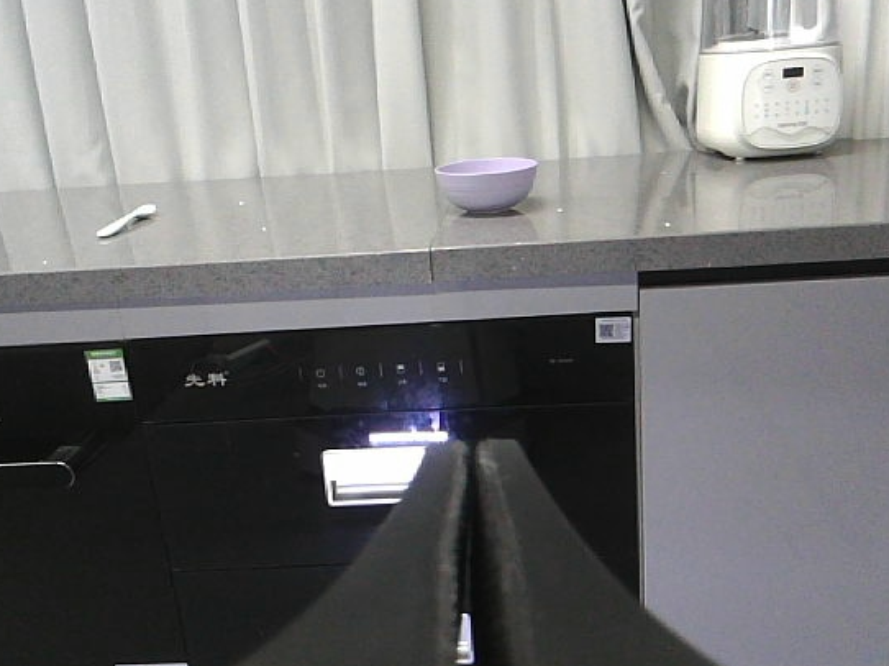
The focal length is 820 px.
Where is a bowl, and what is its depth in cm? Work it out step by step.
Position in the image: (478, 184)
Endpoints: (440, 185), (532, 185)
Apparent size = 532 - 440 = 92 px
Actual size ~ 11.5 cm
Distance = focal length * actual size / apparent size = 820 * 11.5 / 92 = 102.5 cm
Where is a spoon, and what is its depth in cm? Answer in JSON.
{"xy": [127, 220], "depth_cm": 113.3}
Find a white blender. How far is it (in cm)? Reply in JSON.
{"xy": [768, 61], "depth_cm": 121.7}
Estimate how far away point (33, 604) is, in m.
1.068
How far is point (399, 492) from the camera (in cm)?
100.0
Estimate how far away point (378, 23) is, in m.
1.433
